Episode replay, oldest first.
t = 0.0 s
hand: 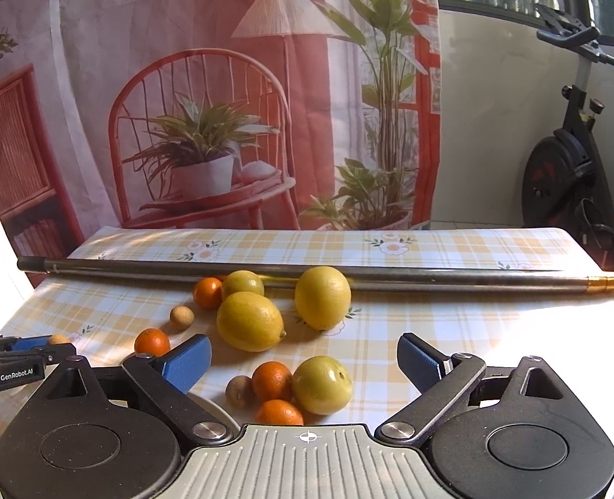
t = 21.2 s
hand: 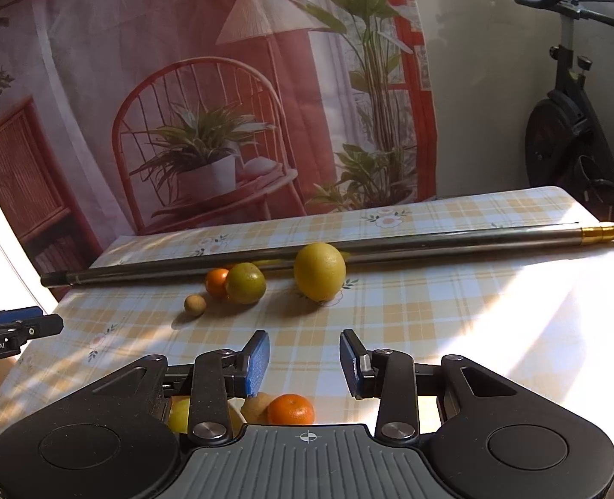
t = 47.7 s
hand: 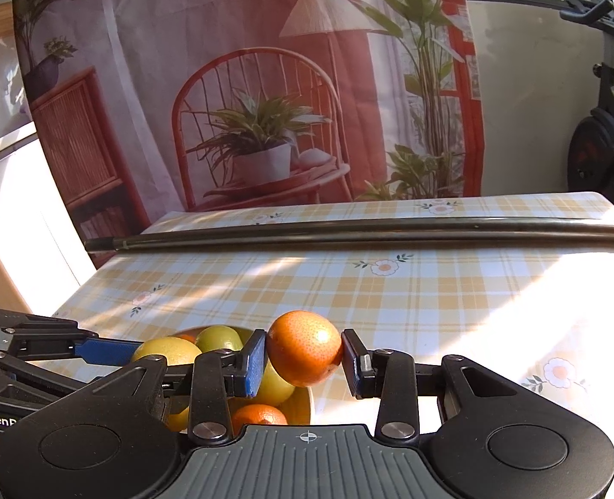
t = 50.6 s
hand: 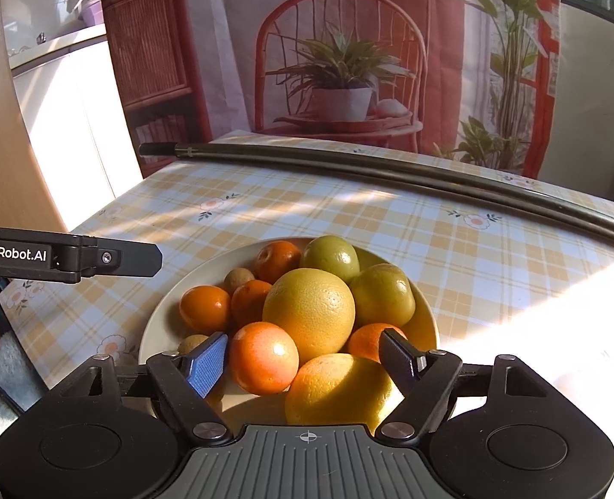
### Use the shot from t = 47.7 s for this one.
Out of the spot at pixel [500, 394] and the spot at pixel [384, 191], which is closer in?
the spot at pixel [500, 394]

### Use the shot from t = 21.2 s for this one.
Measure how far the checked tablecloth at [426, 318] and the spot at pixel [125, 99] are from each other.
68.7 cm

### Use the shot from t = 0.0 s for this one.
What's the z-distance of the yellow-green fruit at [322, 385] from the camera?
21.4 cm

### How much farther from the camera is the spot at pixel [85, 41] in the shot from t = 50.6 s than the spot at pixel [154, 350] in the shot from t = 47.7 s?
63.7 cm

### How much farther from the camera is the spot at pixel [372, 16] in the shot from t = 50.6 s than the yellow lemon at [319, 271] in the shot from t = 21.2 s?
25.0 cm

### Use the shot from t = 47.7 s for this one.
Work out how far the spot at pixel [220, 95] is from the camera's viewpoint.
64.7 cm

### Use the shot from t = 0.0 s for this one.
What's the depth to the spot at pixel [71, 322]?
33.9 cm

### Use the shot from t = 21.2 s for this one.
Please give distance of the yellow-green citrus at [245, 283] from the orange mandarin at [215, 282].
4.9 cm

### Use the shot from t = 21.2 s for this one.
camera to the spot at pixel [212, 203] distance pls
74.1 cm

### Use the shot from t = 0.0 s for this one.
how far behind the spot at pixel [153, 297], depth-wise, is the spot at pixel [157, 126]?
20.1 cm

